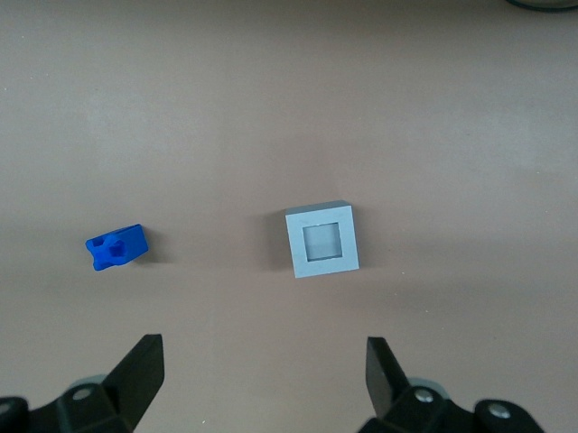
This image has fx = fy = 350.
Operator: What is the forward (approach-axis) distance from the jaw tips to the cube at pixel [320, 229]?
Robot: 13.1 inches
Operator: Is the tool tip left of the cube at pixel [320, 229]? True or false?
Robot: true
